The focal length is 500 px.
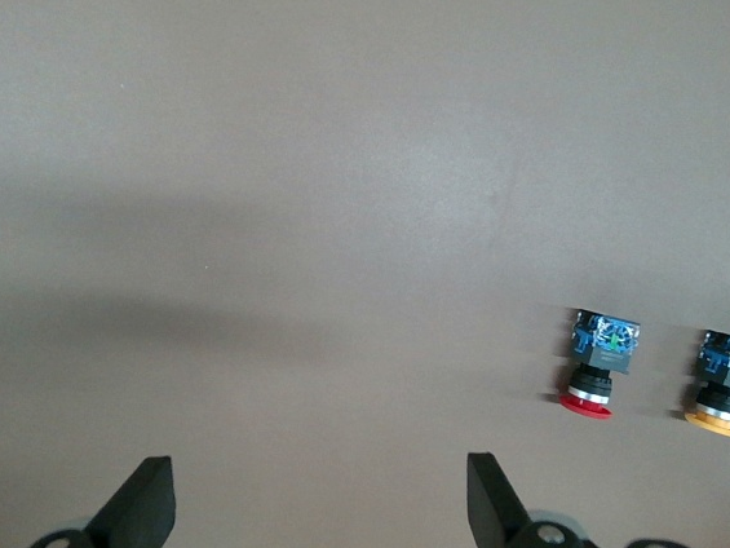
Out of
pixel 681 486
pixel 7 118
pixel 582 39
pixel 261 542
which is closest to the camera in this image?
pixel 7 118

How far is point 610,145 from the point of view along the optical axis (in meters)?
0.37

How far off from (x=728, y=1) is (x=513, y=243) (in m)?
0.23

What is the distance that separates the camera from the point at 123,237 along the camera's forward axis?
334 mm

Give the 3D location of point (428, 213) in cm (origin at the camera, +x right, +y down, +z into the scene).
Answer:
(4.5, -4.3, 36.1)

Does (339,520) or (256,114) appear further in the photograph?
(339,520)

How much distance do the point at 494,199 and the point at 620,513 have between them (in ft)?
0.96

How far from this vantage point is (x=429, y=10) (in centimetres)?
33.9

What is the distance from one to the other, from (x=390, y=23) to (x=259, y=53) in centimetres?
9.0

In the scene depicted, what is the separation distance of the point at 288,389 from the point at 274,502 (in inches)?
3.60

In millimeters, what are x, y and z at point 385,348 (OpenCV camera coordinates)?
(15, 55, 372)

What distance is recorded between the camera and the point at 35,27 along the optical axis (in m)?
0.31

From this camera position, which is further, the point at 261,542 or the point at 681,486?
the point at 681,486

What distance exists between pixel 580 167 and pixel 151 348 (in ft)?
1.10

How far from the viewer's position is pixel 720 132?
15.07 inches

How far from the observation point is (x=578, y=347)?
384 millimetres

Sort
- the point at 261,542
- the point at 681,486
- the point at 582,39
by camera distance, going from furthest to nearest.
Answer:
the point at 681,486
the point at 261,542
the point at 582,39

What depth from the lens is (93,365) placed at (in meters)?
0.34

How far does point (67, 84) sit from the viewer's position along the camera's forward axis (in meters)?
0.31

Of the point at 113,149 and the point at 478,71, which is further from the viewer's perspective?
the point at 478,71

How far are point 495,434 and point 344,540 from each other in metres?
0.15

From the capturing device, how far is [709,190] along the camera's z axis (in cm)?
39.0

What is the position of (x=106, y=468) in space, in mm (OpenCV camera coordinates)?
(-188, 142, 355)
